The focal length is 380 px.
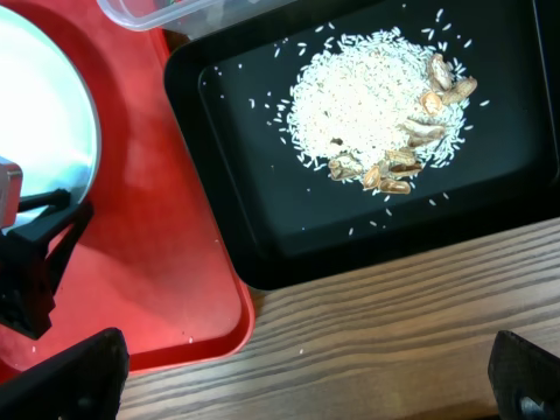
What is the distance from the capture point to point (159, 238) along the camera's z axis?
339 millimetres

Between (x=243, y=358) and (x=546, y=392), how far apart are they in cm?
32.0

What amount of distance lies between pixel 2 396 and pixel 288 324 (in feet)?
0.959

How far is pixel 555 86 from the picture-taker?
0.250 metres

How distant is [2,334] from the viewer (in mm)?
396

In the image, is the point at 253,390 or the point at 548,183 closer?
the point at 548,183

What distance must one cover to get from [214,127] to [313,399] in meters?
0.266

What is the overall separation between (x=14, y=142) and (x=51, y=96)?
56 millimetres

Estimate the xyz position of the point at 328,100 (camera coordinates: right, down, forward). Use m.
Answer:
(0.037, -0.082, 0.282)

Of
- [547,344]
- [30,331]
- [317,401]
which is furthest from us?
[317,401]

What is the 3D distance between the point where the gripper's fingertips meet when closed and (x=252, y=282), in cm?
20.5

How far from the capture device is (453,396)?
1.100 ft

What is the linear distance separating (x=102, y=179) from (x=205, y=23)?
0.544 feet

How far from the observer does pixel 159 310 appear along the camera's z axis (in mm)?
359

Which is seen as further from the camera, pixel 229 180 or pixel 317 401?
pixel 317 401

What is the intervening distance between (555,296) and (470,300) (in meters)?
0.069

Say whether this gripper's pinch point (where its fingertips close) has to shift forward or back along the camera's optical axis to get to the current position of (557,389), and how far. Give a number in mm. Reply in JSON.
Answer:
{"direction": "back", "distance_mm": 28}

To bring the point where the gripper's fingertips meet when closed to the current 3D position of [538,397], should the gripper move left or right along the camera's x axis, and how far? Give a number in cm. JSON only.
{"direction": "right", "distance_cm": 4.5}

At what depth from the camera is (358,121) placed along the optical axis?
280 mm

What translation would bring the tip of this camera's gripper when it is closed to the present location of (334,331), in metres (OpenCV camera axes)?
(0.042, 0.075, 0.242)

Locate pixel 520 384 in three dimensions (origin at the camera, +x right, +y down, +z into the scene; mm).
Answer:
(52, 38, 78)

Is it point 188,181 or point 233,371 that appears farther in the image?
point 233,371

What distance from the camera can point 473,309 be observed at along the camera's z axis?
31.1 cm

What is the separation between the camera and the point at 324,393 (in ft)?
1.167

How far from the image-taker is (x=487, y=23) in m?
0.251

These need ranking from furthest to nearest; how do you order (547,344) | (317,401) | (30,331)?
(317,401) → (547,344) → (30,331)

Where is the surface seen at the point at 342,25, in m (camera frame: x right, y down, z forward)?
(0.045, -0.133, 0.268)
